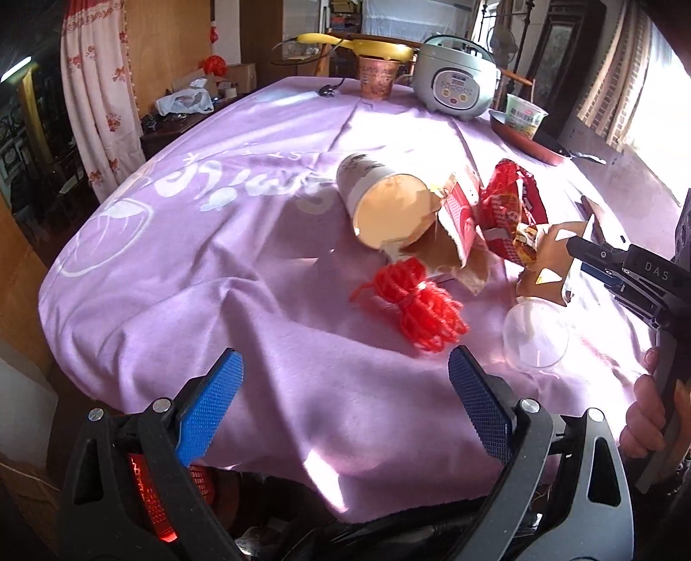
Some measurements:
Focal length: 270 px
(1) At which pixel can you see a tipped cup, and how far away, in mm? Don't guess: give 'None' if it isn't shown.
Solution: (380, 203), 198 mm
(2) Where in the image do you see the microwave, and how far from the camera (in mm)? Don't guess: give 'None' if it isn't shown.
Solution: None
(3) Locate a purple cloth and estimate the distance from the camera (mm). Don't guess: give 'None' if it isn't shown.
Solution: (194, 281), 193 mm
